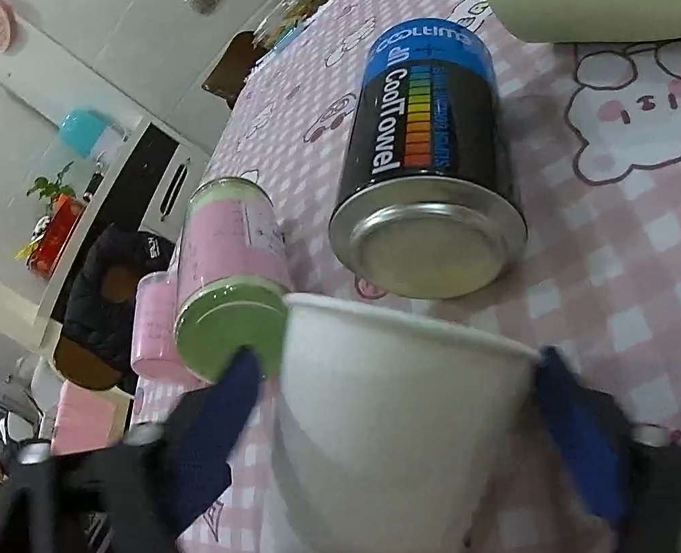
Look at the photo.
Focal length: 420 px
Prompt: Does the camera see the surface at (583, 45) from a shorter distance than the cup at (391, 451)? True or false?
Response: false

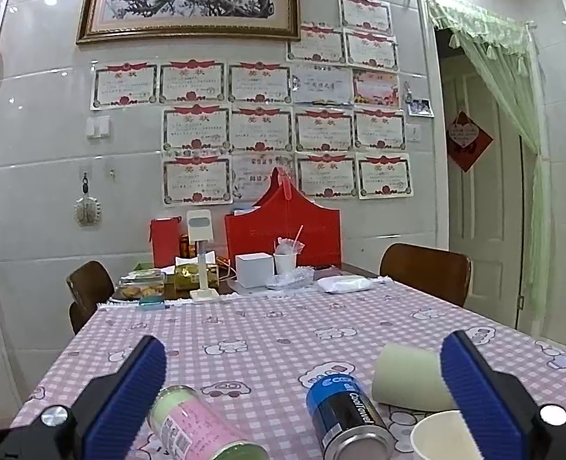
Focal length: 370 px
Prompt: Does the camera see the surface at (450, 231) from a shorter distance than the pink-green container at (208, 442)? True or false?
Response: false

